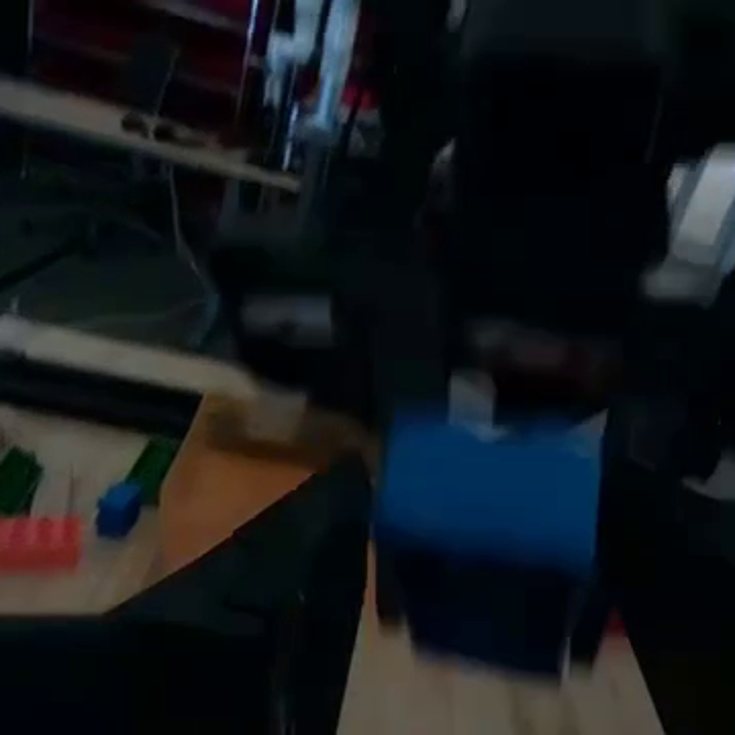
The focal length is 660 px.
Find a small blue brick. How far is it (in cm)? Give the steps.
Location: (121, 503)
Edges: (115, 537), (123, 483)
Size in the image = sqrt((123 - 115)^2 + (537 - 483)^2) = 55 px
Actual size: about 4.2 cm
Depth = focal length * actual size / size in the image = 660 * 4.2 / 55 = 50.4 cm
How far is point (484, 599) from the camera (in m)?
0.10
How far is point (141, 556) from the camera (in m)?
0.51
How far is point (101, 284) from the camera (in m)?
3.12
